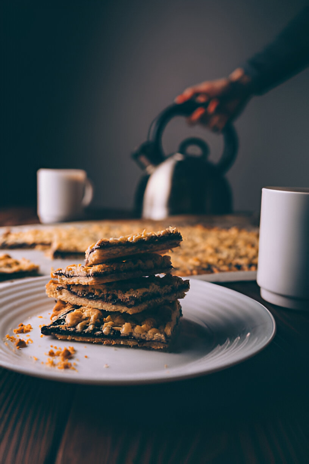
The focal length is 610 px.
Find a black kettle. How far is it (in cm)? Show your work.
Pixel: (182, 172)
Endpoints: (172, 215), (198, 102)
Size in the image = sqrt((198 - 172)**2 + (215 - 102)**2) = 116 px
Physical size ~ 20.0 cm
Distance from the camera = focal length * physical size / size in the image = 610 * 20.0 / 116 = 105.2 cm
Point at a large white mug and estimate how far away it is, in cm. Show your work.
Pixel: (62, 194)
Endpoints: (37, 213), (86, 175)
Size in the image = sqrt((86 - 37)**2 + (213 - 175)**2) = 62 px
Physical size ~ 11.1 cm
Distance from the camera = focal length * physical size / size in the image = 610 * 11.1 / 62 = 109.2 cm
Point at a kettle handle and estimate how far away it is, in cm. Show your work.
Pixel: (186, 112)
Endpoints: (155, 118), (236, 149)
Size in the image = sqrt((236 - 155)**2 + (149 - 118)**2) = 87 px
Physical size ~ 15.2 cm
Distance from the camera = focal length * physical size / size in the image = 610 * 15.2 / 87 = 106.6 cm
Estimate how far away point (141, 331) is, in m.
0.536
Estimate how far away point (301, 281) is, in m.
0.593
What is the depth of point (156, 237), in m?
0.561
